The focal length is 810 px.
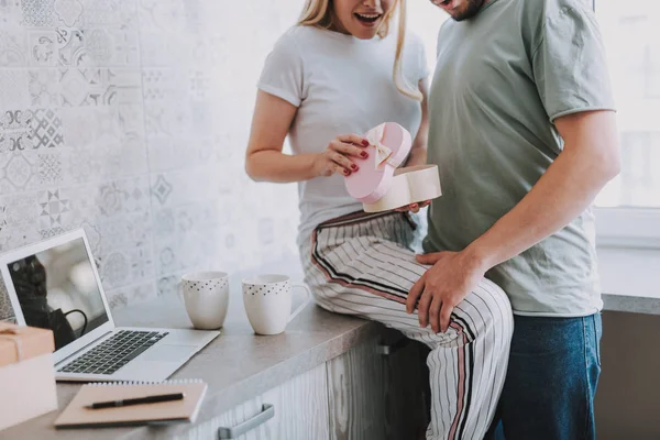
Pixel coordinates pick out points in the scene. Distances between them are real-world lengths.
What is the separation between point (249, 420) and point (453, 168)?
566 mm

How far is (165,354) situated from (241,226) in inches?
26.8

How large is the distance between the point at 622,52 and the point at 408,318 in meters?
0.99

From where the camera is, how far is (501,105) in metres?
1.34

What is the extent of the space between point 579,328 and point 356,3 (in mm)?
701

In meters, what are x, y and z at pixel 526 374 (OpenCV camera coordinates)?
(0.33, 0.26, 1.36)

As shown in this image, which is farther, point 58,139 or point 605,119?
point 58,139

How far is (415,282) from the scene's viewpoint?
136 cm

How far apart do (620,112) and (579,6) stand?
2.55ft

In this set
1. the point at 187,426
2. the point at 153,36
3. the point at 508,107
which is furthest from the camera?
the point at 153,36

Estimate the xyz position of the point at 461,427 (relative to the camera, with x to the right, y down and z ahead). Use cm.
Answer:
(21, 33, 131)

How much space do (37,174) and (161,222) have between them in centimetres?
33

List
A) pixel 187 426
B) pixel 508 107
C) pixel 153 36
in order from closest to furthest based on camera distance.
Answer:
1. pixel 187 426
2. pixel 508 107
3. pixel 153 36

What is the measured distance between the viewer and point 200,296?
1.41 meters

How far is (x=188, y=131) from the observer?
177 centimetres

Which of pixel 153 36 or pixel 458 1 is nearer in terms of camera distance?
pixel 458 1

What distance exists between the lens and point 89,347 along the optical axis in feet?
4.37

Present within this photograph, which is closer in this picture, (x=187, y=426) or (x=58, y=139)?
(x=187, y=426)

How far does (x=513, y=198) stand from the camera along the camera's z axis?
1361 millimetres

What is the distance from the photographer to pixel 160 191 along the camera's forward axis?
171 cm

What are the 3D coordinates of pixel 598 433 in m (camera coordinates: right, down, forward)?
(0.63, 0.50, 1.91)

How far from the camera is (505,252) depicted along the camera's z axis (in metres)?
1.28

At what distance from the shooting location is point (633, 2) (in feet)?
6.32
